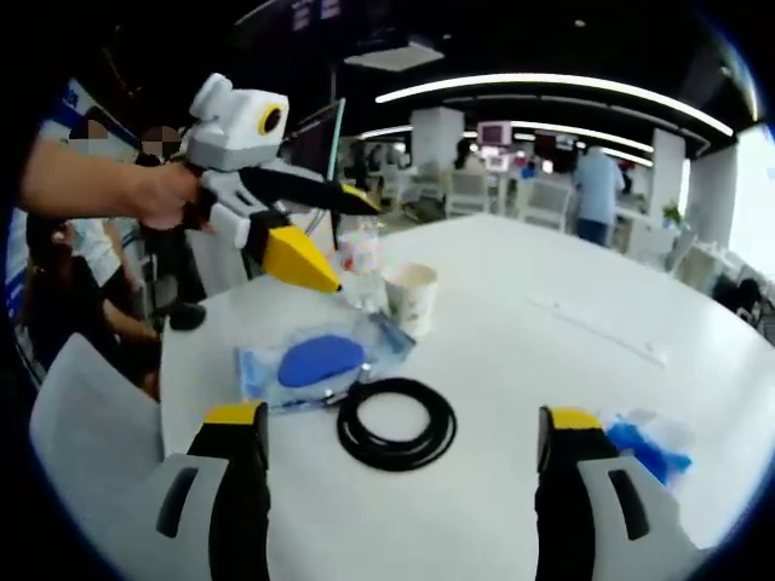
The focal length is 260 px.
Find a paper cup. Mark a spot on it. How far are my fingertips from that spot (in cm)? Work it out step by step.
Where the fingertips would meet: pixel (419, 399), depth ≈ 12.8 cm
Paper cup: pixel (402, 277), depth ≈ 35.4 cm
Forward = object depth - fingertip depth = 35.4 - 12.8 = 22.6 cm
Right of the fingertips ≈ -0.5 cm
Down from the fingertips ≈ -7.9 cm
Total distance = sqrt(forward^2 + right^2 + down^2) = sqrt(22.6^2 + (-0.5)^2 + (-7.9)^2) = 23.9 cm
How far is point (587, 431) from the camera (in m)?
0.07
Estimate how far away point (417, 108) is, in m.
4.37
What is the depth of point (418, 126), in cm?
445.4
